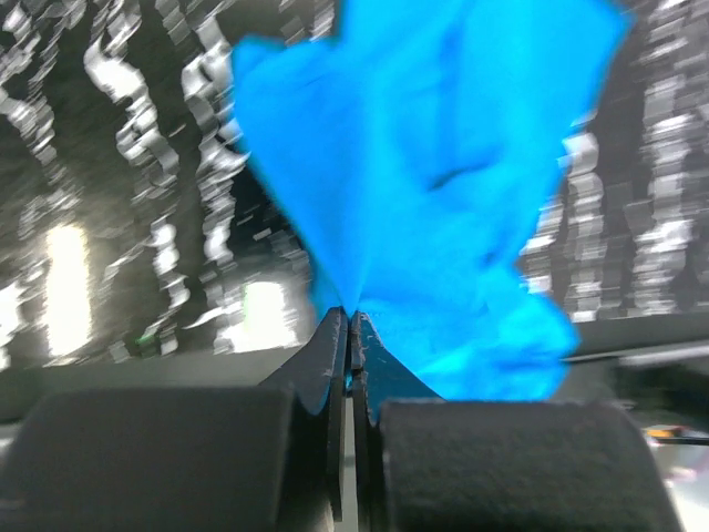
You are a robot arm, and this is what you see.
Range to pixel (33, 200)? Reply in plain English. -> The camera is 9.7 inches from pixel (33, 200).
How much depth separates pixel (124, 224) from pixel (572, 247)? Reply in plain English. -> Approximately 5.5 inches.
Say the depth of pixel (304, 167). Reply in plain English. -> That's 10.9 inches.
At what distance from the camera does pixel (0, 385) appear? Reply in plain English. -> Estimated at 9.8 inches.
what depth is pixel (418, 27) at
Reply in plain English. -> 12.6 inches from the camera.
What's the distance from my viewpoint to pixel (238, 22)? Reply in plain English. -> Roughly 11.1 inches.
